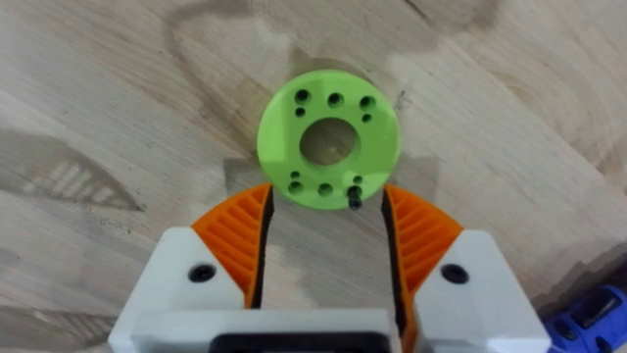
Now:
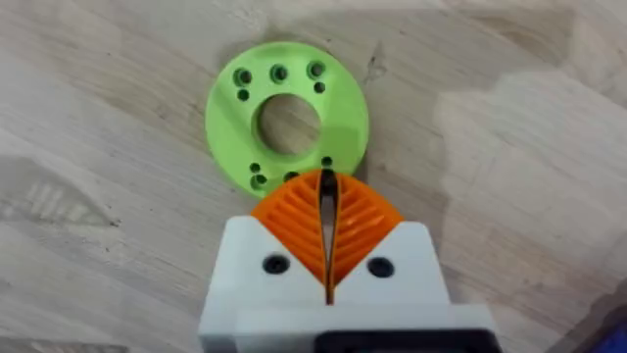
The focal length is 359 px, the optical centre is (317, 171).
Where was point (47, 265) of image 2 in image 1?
[63, 241]
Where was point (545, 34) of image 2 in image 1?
[539, 92]
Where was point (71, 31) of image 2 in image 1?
[124, 24]
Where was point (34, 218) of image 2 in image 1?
[56, 196]
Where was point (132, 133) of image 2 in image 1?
[172, 128]
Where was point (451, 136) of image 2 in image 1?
[453, 163]
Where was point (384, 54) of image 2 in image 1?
[413, 89]
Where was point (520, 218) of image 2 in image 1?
[492, 232]
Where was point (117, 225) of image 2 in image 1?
[142, 209]
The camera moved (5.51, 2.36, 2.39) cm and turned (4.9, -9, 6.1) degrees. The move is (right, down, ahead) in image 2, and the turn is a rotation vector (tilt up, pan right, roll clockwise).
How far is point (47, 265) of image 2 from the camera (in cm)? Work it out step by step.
Match in image 1: (63, 241)
Lens distortion: small
Without the rotation = (63, 241) rotated by (-4.9, 9, -6.1) degrees = (145, 288)
Disparity in x = 145 - 47 = 98 px
Pixels from centre = 145 - 317 = -172 px
Depth = (focal length * move right - pixels from centre * move ahead) / disparity = (359 * 5.51 - (-172) * 2.39) / 98 = (1978.09 - (-411.08)) / 98 = 2389.17 / 98 = 24.4 cm
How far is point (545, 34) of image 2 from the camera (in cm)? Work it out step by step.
Match in image 1: (539, 92)
Lens distortion: small
Without the rotation = (539, 92) rotated by (-4.9, 9, -6.1) degrees = (611, 88)
Disparity in x = 611 - 545 = 66 px
Pixels from centre = 611 - 317 = 294 px
Depth = (focal length * move right - pixels from centre * move ahead) / disparity = (359 * 5.51 - 294 * 2.39) / 66 = (1978.09 - 702.66) / 66 = 1275.43 / 66 = 19.3 cm
